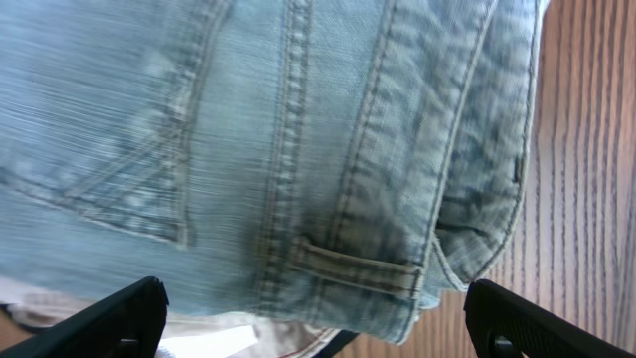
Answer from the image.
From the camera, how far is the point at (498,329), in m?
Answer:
0.080
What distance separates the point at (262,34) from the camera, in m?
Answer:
0.141
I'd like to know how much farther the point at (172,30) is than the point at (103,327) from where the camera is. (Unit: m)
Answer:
0.074
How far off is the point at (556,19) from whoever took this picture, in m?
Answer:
0.175
